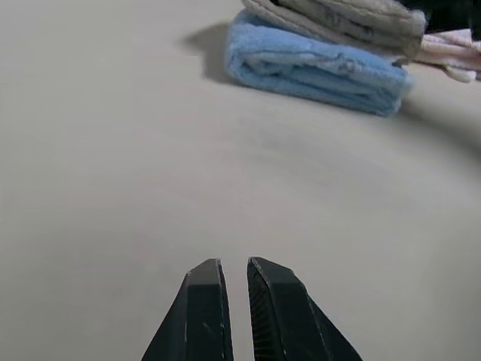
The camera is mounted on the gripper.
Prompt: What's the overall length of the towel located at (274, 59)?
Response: At its longest, the towel located at (274, 59) measures roughly 15.8 cm.

